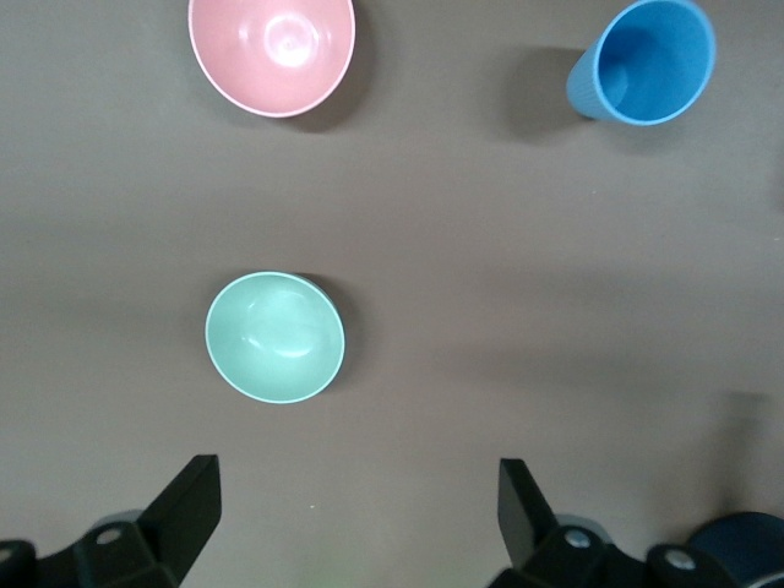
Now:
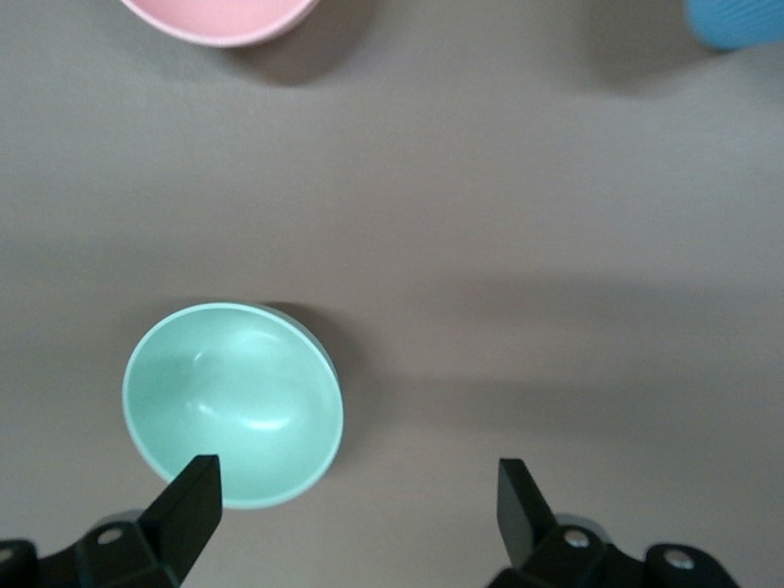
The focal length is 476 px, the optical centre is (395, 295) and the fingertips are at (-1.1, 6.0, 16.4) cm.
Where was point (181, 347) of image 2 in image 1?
[240, 300]
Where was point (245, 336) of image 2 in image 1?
[281, 294]
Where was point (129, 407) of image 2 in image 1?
[209, 337]
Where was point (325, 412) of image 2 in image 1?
[332, 347]
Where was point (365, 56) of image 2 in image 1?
[362, 116]
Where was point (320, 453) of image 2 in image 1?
[327, 373]
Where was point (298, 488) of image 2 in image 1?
[311, 393]
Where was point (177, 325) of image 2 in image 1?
[239, 286]
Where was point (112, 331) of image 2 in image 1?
[191, 290]
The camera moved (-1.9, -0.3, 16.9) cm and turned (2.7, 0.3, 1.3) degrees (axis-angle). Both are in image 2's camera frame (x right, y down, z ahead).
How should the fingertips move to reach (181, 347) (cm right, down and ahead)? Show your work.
Match in image 1: (240, 300)
Lens distortion: small
Corrected for the turn = (240, 300) rotated by (-2.7, -0.3, -1.3) degrees = (237, 326)
Shift in x = 237 - 181 = 56 px
Pixels from centre = 237 - 395 = -158 px
Depth = (focal length * move right - pixels from centre * move ahead) / shift = (476 * (-1.9) - (-158) * 16.9) / 56 = (-904.4 - (-2670.2)) / 56 = 1765.8 / 56 = 31.5 cm
Right of the camera = (x - centre x) * depth / focal length = (181 - 395) * 31.5 / 476 = -14.2 cm
Down from the camera = (y - centre y) * depth / focal length = (347 - 295) * 31.5 / 476 = 3.4 cm
From the fingertips = (right, down, depth) - fingertips = (-14.2, 3.4, 31.5) - (-1.1, 6.0, 16.4) = (-13.1, -2.6, 15.1) cm
Would closing now pinch that exact spot? no
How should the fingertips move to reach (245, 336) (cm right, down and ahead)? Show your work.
Match in image 1: (281, 294)
Lens distortion: small
Corrected for the turn = (281, 294) rotated by (-2.7, -0.3, -1.3) degrees = (278, 319)
Shift in x = 278 - 245 = 33 px
Pixels from centre = 278 - 395 = -117 px
Depth = (focal length * move right - pixels from centre * move ahead) / shift = (476 * (-1.9) - (-117) * 16.9) / 33 = (-904.4 - (-1977.3)) / 33 = 1072.9 / 33 = 32.5 cm
Right of the camera = (x - centre x) * depth / focal length = (245 - 395) * 32.5 / 476 = -10.2 cm
Down from the camera = (y - centre y) * depth / focal length = (336 - 295) * 32.5 / 476 = 2.8 cm
From the fingertips = (right, down, depth) - fingertips = (-10.2, 2.8, 32.5) - (-1.1, 6.0, 16.4) = (-9.1, -3.2, 16.1) cm
Would closing now pinch that exact spot? no
